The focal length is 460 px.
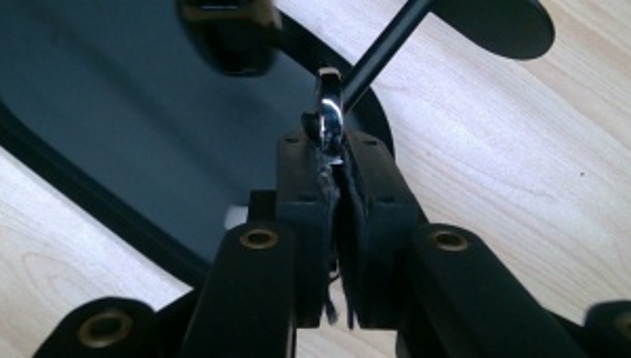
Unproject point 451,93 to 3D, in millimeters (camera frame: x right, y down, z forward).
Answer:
(84, -54, 288)

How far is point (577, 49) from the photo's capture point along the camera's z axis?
0.293 m

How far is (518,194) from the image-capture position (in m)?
0.290

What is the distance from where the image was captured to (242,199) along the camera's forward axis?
27.8cm

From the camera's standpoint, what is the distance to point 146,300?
27.7 centimetres

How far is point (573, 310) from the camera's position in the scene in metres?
0.290

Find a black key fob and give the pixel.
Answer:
(228, 20)

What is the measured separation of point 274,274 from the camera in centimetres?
6.5

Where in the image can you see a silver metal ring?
(327, 114)

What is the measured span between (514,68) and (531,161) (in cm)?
5.9

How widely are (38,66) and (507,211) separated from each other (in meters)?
0.306

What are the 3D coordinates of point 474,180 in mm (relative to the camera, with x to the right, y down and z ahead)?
(97, 0, 288)

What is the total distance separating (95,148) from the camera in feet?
0.899

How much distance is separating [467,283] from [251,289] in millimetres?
30

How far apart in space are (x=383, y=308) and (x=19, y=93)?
284 millimetres

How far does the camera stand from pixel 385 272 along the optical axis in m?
0.082
